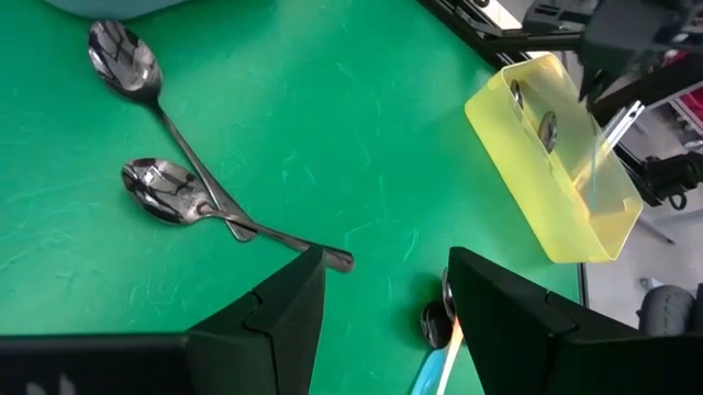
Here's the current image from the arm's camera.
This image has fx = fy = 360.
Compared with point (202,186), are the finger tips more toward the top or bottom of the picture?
Bottom
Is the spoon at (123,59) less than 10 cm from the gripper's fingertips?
No
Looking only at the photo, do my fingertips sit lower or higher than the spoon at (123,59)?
Lower
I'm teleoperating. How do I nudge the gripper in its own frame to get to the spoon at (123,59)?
Left: 15.9 cm; up: 6.3 cm; forward: 14.5 cm
